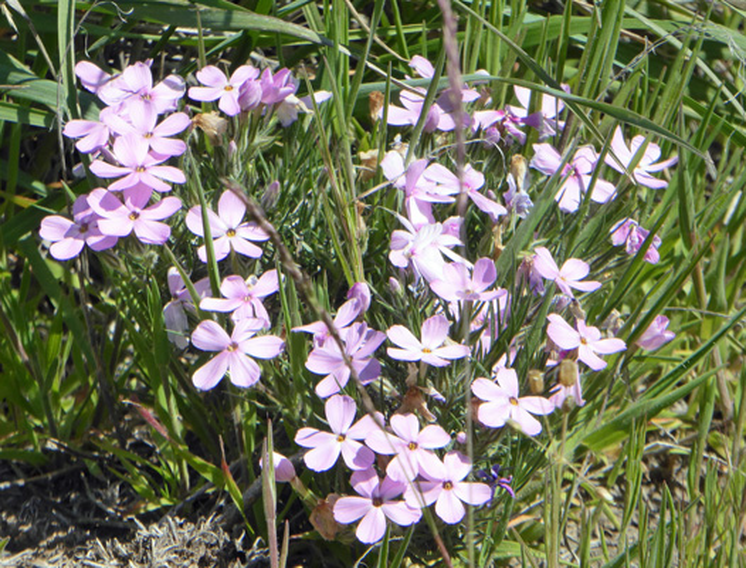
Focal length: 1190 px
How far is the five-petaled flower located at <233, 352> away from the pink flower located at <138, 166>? About 5.7 cm
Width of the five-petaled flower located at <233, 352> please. About 2.3 cm
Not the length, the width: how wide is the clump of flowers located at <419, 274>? About 15.0 cm
